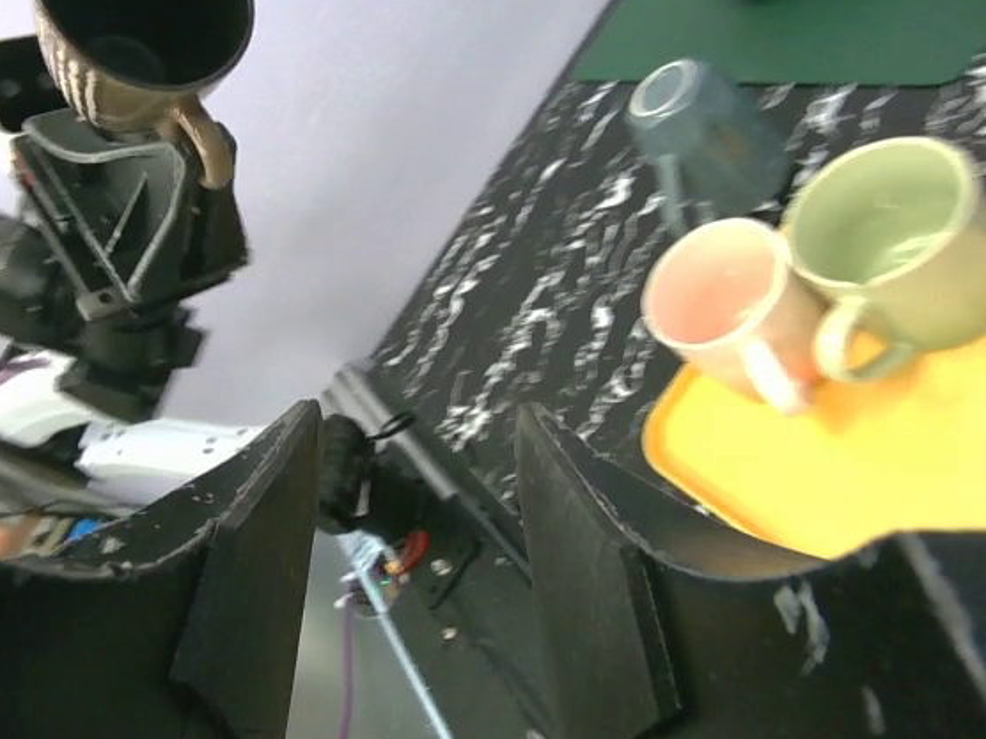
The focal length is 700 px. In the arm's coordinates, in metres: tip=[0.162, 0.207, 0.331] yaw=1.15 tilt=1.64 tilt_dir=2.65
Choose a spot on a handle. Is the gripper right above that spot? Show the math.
Handle: pixel (779, 390)
Going straight down, the gripper lands at: (955, 726)
Offset right in the image ≈ 0.014 m (measured in the arm's xy plane; from this camera angle, the point appears left of the landing spot)
Offset up in the image ≈ 0.137 m
Image right, in the arm's axes = (cos(yaw), sin(yaw)) = (cos(1.15), sin(1.15)) = (0.408, 0.913)
Image up, in the arm's axes = (-sin(yaw), cos(yaw)) = (-0.913, 0.408)
Move = offset right × image right + offset up × image up = 0.014 × (0.408, 0.913) + 0.137 × (-0.913, 0.408) = (-0.119, 0.069) m
Goal = tip + move = (0.162, 0.207) + (-0.119, 0.069) = (0.043, 0.276) m
Distance to move = √((-0.119)² + 0.069²) = 0.138 m
Lined up (within 0.02 m)? 0.138 ≥ 0.02, so no
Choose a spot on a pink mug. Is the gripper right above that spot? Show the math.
Pink mug: pixel (727, 303)
Going straight down, the gripper lands at: (955, 726)
Offset right in the image ≈ 0.000 m
Offset up in the image ≈ 0.240 m
Image right, in the arm's axes = (cos(yaw), sin(yaw)) = (cos(1.15), sin(1.15)) = (0.408, 0.913)
Image up, in the arm's axes = (-sin(yaw), cos(yaw)) = (-0.913, 0.408)
Move = offset right × image right + offset up × image up = 0.000 × (0.408, 0.913) + 0.240 × (-0.913, 0.408) = (-0.219, 0.098) m
Goal = tip + move = (0.162, 0.207) + (-0.219, 0.098) = (-0.057, 0.305) m
Distance to move = √((-0.219)² + 0.098²) = 0.240 m
Lined up (within 0.02 m)? 0.240 ≥ 0.02, so no
